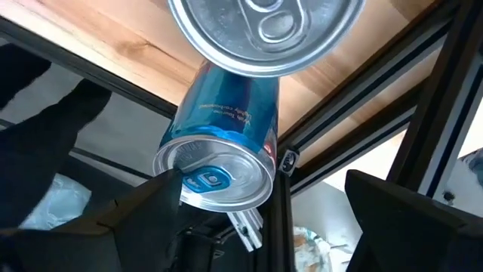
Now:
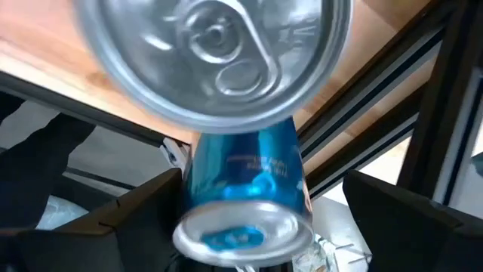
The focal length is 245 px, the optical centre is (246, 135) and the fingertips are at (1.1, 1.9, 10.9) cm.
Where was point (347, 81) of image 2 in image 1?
[358, 67]
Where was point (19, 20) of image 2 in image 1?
out of view
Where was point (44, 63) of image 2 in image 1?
[77, 29]
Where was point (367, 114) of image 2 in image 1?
[372, 101]
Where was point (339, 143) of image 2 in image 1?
[343, 129]
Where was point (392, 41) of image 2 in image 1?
[404, 31]
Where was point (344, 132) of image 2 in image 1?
[349, 118]
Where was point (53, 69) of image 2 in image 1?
[84, 36]
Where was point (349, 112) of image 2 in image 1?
[356, 97]
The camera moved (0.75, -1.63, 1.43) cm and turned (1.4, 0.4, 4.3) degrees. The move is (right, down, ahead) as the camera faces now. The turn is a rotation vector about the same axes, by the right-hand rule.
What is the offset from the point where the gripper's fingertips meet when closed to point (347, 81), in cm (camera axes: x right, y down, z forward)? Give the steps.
In image 1: (358, 67)
Lens distortion: small
Without the rotation = (358, 67) rotated by (-1.4, -0.4, -4.3) degrees = (350, 66)
Shift in y = 66 - 81 = -15 px
Pixels from centre = 66 - 135 = -69 px
Depth = (focal length · move down - pixels from centre · move ahead) / shift = (245 · (-1.63) - (-69) · 1.43) / (-15) = (-399.35 - (-98.67)) / (-15) = -300.68 / (-15) = 20.0 cm
Right of the camera = (x - centre x) · depth / focal length = (347 - 246) · 20.0 / 245 = 8.2 cm
Down from the camera = (y - centre y) · depth / focal length = (81 - 135) · 20.0 / 245 = -4.4 cm
Offset = (right, down, depth) - fingertips = (8.2, -4.4, 20.0) - (1.1, 1.9, 10.9) = (7.1, -6.3, 9.1) cm
Would closing now pinch that exact spot? no
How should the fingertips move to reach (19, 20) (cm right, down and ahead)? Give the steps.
In image 1: out of view, so can't triangulate
Depth ≈ 16.1 cm
Right of the camera ≈ -15.1 cm
Down from the camera ≈ -7.7 cm
Offset = (right, down, depth) - fingertips = (-15.1, -7.7, 16.1) - (1.1, 1.9, 10.9) = (-16.2, -9.6, 5.2) cm
Would closing now pinch that exact spot? no
